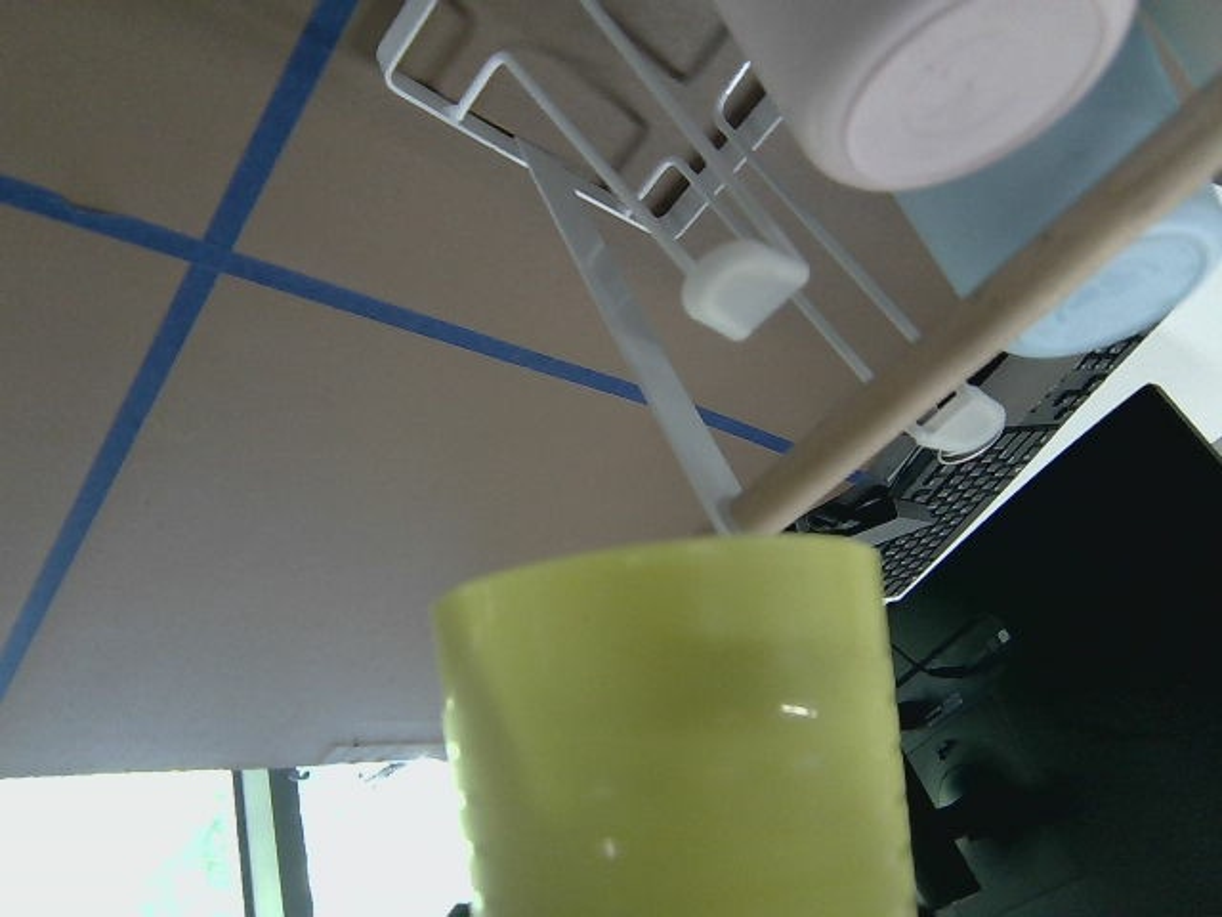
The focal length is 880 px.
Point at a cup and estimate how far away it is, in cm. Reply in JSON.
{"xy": [673, 726], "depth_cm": 9.2}
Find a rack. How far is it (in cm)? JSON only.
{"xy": [1177, 161], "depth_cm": 15.8}
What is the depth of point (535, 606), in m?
0.10
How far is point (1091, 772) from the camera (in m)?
0.55
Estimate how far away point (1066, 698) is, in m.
0.57
